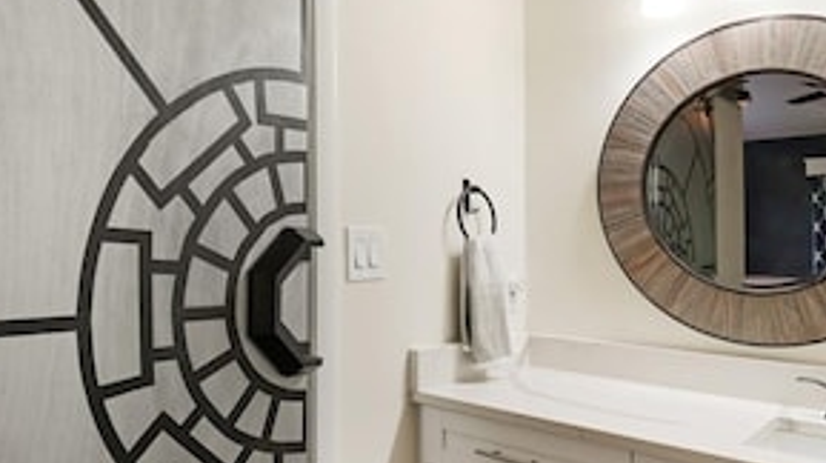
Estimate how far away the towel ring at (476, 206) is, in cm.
192.2
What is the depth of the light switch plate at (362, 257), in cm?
162.7
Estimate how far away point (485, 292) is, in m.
1.855
